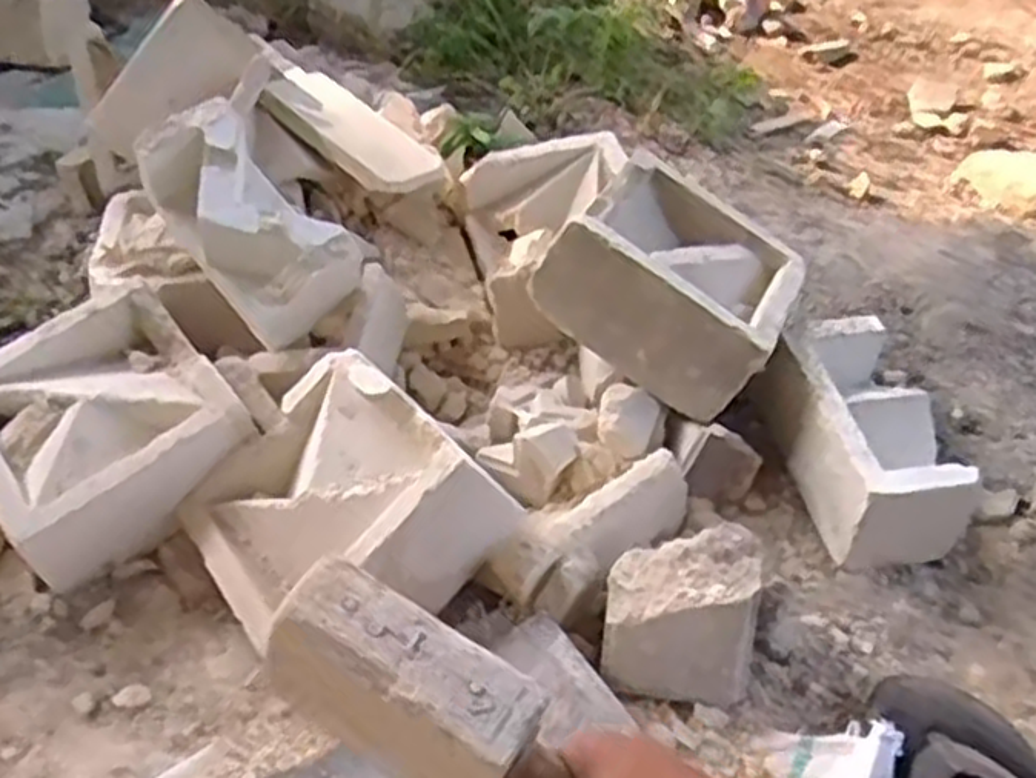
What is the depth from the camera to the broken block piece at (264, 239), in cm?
91.1
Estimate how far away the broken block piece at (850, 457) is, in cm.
90.4
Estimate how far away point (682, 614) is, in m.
0.72
